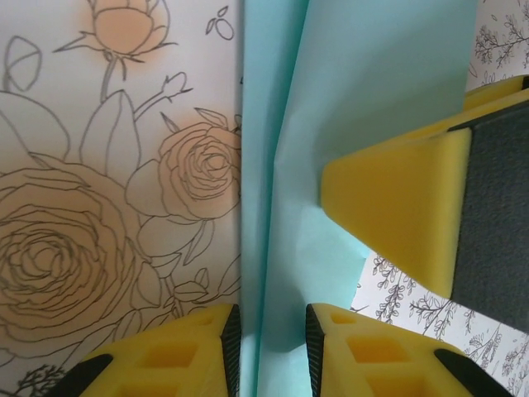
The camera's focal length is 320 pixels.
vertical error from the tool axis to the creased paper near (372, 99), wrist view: Up 2.2 inches.
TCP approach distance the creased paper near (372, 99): 1.1 inches.
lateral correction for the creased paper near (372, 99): Right.
